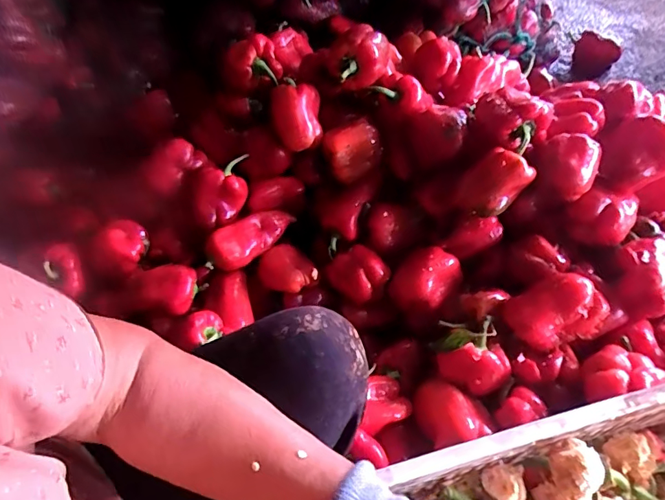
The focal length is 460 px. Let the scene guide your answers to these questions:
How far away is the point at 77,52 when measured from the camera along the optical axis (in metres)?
0.793

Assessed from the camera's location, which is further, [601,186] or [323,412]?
[601,186]

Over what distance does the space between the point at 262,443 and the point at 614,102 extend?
29.72 inches

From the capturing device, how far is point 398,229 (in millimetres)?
772

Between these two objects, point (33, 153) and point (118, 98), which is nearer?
point (33, 153)

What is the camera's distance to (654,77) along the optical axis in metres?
1.260

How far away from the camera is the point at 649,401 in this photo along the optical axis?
1.473 ft

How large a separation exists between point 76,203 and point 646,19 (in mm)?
1716

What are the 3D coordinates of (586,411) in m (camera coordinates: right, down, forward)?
(0.246, 0.156, 0.443)

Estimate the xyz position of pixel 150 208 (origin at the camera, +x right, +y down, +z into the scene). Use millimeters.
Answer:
(-320, -72, 803)

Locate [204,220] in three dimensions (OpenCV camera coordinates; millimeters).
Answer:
(-219, -50, 780)

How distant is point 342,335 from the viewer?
0.367 meters

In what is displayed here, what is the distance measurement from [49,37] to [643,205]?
3.212 ft

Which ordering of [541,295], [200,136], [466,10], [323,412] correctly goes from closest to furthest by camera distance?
[323,412]
[541,295]
[200,136]
[466,10]

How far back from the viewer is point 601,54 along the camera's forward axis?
1272 millimetres

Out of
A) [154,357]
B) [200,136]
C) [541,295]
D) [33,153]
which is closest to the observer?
[154,357]

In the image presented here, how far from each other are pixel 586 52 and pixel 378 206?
0.938 meters

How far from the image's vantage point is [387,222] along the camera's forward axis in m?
0.771

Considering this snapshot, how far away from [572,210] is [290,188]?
0.466m

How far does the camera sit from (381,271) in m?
0.737

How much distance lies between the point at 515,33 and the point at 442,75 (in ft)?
1.165

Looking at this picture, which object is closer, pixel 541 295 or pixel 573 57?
pixel 541 295

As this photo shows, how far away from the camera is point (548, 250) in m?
0.703
